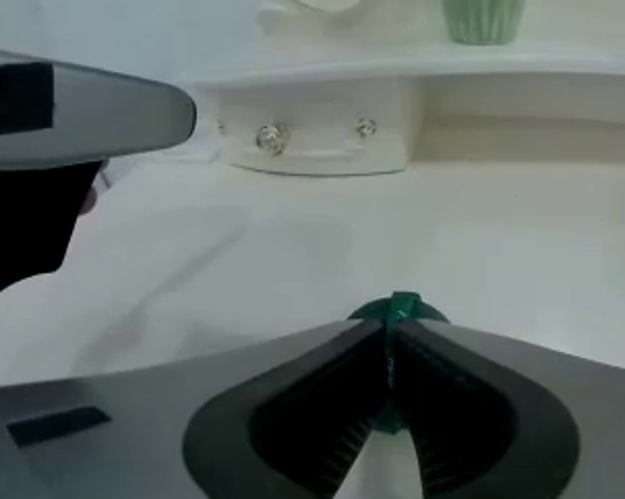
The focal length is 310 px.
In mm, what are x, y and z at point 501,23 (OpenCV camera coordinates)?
(97, -119, 117)

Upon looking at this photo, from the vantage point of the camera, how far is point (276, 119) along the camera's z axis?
0.698 ft

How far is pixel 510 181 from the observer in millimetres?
181

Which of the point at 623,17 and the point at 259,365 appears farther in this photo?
the point at 623,17

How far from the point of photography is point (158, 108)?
0.110 meters

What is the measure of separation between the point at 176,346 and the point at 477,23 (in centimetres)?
23.2

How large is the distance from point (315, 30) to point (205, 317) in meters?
0.260

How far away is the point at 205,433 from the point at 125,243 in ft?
0.719

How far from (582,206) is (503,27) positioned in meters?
0.121

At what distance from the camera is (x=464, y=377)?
71mm

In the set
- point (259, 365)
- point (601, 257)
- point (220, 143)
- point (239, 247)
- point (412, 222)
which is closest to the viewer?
point (259, 365)

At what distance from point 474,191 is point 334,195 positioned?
97mm

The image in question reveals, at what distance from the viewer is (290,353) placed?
92 millimetres

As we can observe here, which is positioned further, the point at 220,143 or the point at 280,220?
the point at 220,143

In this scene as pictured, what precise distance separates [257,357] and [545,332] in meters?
0.113

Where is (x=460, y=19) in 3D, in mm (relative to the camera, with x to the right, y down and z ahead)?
(76, -124, 127)

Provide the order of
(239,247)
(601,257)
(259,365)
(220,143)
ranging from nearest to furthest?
(259,365)
(601,257)
(239,247)
(220,143)

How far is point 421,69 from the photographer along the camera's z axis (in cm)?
14.1

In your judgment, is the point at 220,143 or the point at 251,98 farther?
the point at 220,143

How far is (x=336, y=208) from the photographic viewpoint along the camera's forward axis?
0.209m

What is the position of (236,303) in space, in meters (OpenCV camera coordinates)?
(-0.040, 0.029, 0.175)

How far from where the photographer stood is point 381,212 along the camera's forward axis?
194 mm

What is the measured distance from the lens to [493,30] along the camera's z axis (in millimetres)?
121
